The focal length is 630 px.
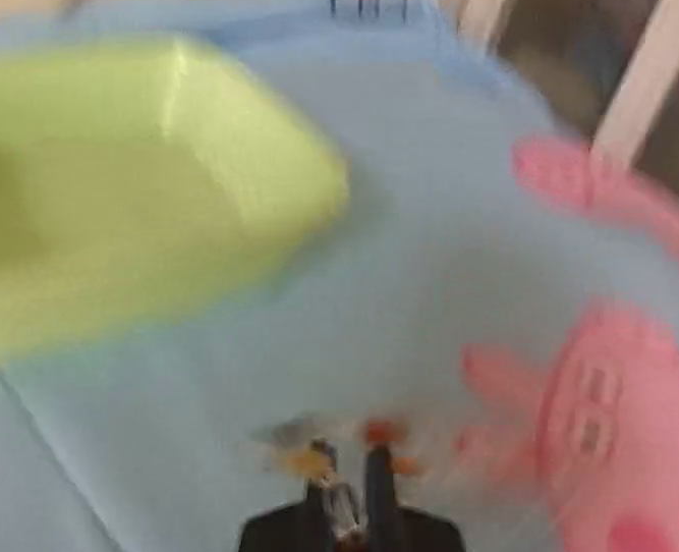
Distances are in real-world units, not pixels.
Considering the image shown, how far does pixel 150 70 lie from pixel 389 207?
14.4cm

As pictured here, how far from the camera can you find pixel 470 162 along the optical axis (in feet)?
1.281

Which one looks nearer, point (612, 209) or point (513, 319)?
point (513, 319)

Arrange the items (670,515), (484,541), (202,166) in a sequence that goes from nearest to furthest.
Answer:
(484,541)
(670,515)
(202,166)

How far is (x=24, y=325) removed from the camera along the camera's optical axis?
0.172 meters

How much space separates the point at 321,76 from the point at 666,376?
305mm

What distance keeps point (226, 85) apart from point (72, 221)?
10.3 cm

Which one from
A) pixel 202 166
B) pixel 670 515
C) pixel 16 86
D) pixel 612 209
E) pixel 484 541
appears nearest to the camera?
pixel 484 541

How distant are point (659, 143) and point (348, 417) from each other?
1.529 ft

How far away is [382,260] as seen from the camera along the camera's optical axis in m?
0.294

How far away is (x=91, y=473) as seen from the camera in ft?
0.587

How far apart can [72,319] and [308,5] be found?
382 millimetres

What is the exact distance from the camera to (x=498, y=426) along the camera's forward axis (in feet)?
0.766

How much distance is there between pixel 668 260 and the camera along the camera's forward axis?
0.363 metres

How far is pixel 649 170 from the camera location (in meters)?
0.547

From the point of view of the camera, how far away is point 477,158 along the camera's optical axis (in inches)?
15.64

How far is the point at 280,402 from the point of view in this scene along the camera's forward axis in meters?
0.218

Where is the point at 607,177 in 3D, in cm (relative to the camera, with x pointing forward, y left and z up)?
(42.7, -19.5, 7.4)

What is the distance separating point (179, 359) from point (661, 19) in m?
0.502

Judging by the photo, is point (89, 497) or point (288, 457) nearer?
point (89, 497)

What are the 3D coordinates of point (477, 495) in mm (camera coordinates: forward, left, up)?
(207, -49, -76)

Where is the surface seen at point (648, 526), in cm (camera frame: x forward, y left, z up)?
(21.2, -12.2, -9.6)

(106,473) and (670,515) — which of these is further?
(670,515)
